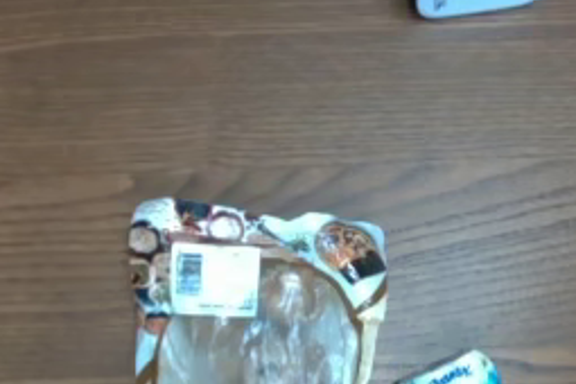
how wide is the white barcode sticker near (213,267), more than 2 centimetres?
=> yes
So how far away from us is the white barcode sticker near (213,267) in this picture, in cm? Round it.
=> 41
